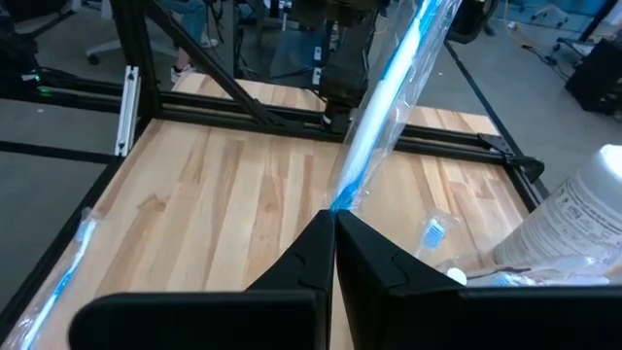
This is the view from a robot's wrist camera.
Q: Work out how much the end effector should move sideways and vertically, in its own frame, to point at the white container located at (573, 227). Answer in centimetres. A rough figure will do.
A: The sideways and vertical offset from the gripper's axis to the white container located at (573, 227) is 30 centimetres right and 13 centimetres down.
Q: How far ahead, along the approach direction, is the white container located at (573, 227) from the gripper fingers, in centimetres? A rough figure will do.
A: The along-axis distance from the fingertips to the white container located at (573, 227) works out to 23 centimetres.
